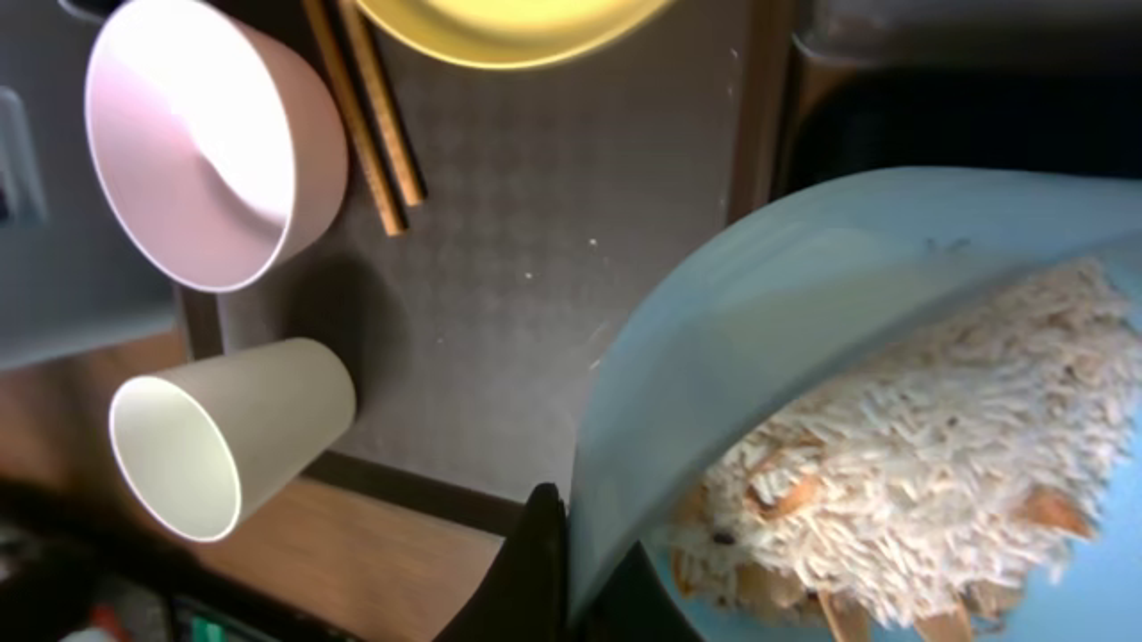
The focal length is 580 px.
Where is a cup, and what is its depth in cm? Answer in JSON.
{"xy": [223, 421], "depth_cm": 22.7}
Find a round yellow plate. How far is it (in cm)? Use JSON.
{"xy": [489, 34], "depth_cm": 22.0}
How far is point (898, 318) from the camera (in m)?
0.061
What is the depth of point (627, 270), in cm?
23.0
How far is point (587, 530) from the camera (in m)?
0.073
